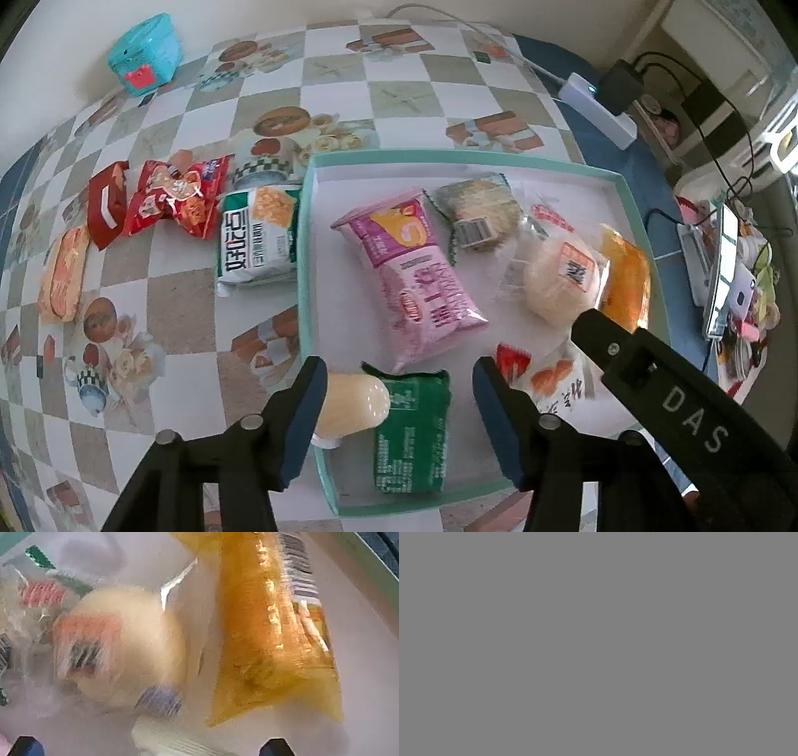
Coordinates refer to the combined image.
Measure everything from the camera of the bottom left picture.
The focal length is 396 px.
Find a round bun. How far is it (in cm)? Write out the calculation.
Position in the image: (122, 646)
Edges: (52, 638), (185, 656)
Size in pixels = √((185 - 52)² + (656 - 638)²) = 134 px
True size ≈ 5.7 cm
Distance from the camera = focal length × true size / size in pixels = 396 × 5.7 / 134 = 16.8 cm
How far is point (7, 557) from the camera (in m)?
0.232
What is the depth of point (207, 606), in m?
0.177
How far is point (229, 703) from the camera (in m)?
0.164
